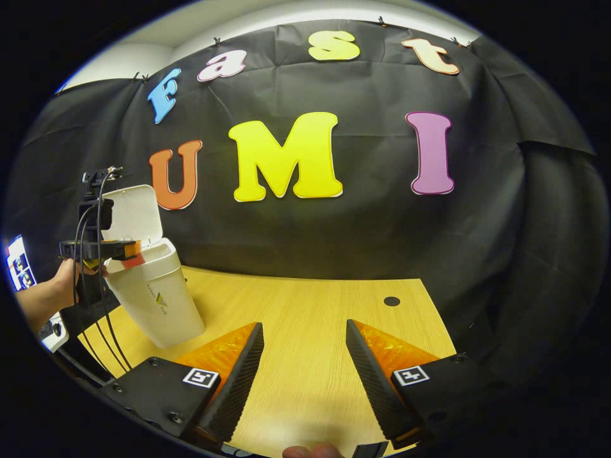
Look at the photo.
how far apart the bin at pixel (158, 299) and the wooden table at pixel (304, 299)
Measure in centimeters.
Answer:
42.6
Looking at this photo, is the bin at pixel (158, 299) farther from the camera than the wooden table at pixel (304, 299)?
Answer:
No
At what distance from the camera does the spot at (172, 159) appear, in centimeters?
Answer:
62.6
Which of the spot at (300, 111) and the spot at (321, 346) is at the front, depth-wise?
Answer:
spot at (321, 346)
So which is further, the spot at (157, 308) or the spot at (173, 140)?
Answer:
spot at (173, 140)
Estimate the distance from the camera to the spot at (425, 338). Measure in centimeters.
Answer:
37.3
